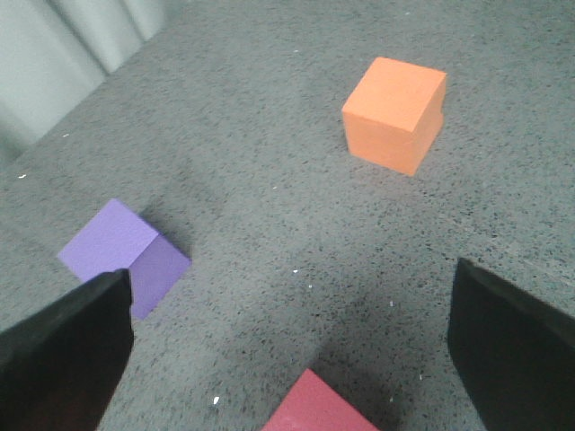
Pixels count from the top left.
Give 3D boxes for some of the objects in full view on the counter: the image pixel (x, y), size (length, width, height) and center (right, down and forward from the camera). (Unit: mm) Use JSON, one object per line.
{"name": "orange cube", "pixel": [393, 117], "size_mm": [63, 61, 63], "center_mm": [89, -77, 358]}

